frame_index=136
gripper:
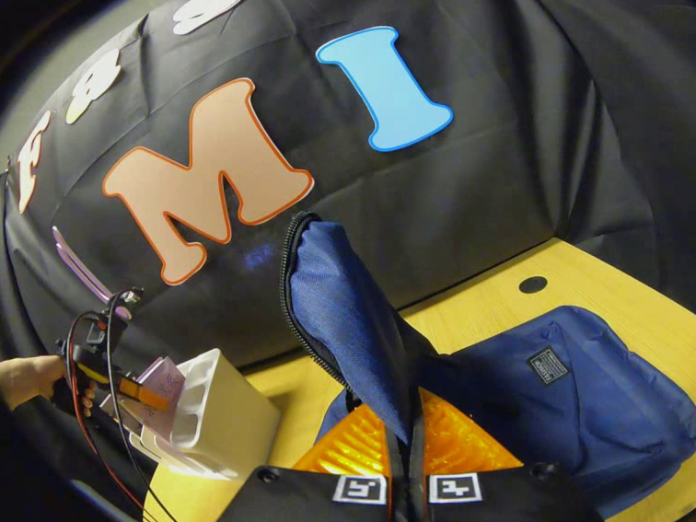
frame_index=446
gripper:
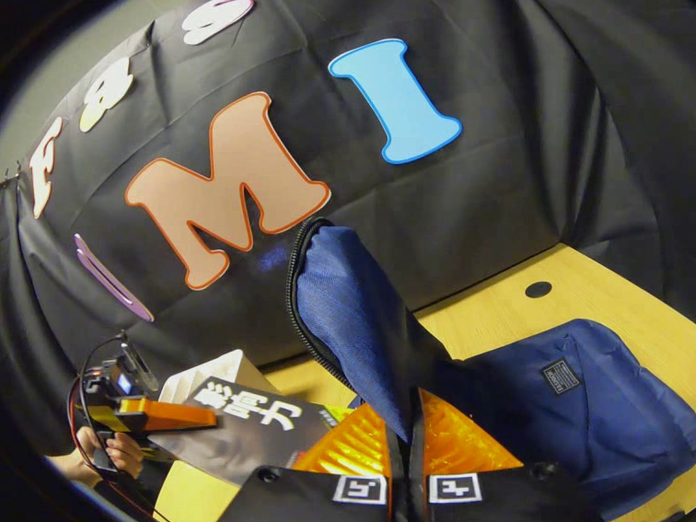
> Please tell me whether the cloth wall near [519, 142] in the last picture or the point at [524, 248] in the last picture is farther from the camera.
The point at [524, 248] in the last picture
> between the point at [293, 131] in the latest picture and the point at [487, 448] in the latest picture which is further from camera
The point at [293, 131] in the latest picture
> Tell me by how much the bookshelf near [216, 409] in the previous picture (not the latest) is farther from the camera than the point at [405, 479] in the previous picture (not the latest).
About 30.5 centimeters
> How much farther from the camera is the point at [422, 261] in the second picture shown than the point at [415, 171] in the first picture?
8.3 centimeters
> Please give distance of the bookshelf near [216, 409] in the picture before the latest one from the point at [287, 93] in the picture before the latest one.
About 58.8 centimeters
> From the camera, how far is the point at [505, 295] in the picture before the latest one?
About 47.6 centimeters
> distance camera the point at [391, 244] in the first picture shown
About 52.4 centimeters
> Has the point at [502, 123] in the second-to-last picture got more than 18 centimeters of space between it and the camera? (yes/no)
Yes
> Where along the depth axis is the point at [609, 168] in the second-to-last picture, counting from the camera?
About 41.6 centimeters
